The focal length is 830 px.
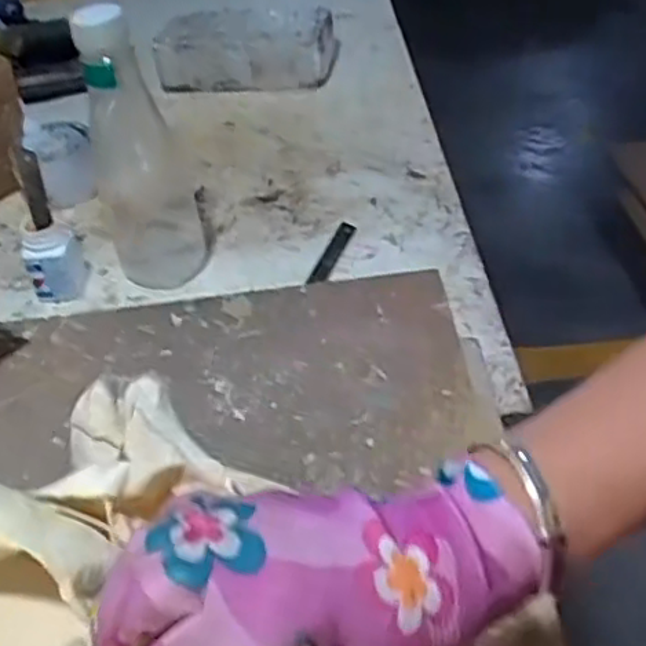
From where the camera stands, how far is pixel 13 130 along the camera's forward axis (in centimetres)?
85.8

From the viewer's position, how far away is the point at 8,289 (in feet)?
2.405

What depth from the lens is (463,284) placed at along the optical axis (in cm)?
67.0

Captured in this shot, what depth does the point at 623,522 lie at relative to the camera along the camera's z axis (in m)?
0.279

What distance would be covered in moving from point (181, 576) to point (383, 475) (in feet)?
0.928

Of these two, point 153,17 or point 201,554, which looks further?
point 153,17

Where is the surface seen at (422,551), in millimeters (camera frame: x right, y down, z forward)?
(32, 73, 267)

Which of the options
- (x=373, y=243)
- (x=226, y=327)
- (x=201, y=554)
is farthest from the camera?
(x=373, y=243)

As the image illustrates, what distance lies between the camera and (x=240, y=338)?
2.071 ft

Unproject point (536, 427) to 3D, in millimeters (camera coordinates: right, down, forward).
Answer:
(78, 38, 306)

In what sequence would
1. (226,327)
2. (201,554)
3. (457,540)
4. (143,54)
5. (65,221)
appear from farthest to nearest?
(143,54) → (65,221) → (226,327) → (457,540) → (201,554)

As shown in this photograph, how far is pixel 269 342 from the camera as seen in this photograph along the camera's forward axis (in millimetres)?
620

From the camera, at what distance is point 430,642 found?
0.255m

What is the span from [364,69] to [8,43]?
1.590 feet

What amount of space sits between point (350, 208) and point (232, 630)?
58.7 centimetres

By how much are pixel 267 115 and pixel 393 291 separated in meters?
0.394

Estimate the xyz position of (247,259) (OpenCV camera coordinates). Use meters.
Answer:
(-0.067, -0.056, 0.737)

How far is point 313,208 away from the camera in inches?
30.97

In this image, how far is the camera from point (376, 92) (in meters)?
0.950

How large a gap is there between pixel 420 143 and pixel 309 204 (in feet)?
0.501

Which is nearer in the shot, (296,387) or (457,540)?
(457,540)

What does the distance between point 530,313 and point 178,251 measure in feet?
4.130

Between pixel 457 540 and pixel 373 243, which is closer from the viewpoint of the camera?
pixel 457 540
